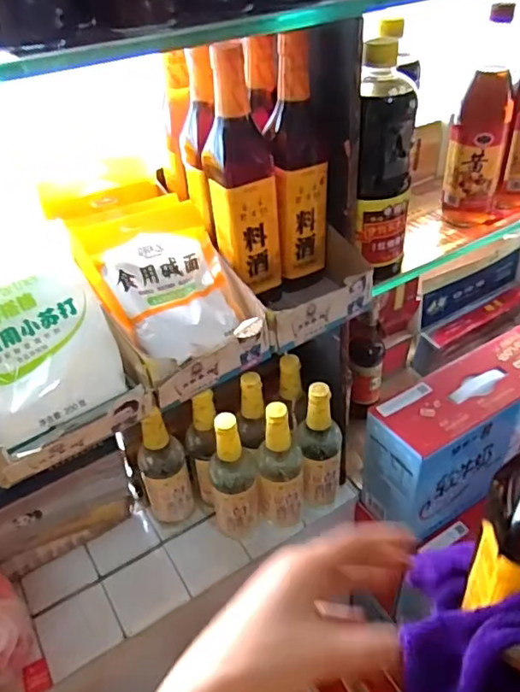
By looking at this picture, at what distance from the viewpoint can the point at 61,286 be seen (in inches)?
19.30

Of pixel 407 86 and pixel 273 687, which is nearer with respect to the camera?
pixel 273 687

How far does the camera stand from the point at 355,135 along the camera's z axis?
53.8 centimetres

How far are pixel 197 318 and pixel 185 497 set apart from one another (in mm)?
398

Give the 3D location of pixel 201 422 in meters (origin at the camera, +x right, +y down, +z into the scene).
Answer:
(-0.082, 0.107, 0.778)

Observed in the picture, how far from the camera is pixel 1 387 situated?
0.464 metres

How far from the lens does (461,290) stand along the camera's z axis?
1083 mm

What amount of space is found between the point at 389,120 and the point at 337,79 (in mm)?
76

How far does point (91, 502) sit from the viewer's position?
2.660ft

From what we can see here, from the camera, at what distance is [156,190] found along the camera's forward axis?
2.074 ft

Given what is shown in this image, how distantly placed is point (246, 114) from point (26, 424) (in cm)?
33.3

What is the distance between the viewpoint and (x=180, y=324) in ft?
1.705

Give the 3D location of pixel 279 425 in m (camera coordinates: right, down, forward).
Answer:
(0.025, 0.105, 0.728)

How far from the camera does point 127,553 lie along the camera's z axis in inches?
32.76

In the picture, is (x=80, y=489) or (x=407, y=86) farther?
(x=80, y=489)

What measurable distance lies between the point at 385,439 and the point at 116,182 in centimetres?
46.9

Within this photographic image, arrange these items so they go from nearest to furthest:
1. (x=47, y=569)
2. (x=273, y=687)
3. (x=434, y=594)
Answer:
(x=273, y=687), (x=434, y=594), (x=47, y=569)

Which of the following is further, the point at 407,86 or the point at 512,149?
the point at 512,149

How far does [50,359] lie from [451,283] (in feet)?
2.635

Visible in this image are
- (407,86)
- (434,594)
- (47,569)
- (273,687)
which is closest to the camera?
(273,687)

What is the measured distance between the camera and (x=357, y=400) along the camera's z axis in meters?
0.954

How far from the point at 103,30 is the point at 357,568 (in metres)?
0.398

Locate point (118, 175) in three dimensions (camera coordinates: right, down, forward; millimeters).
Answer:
(-159, -191, 621)
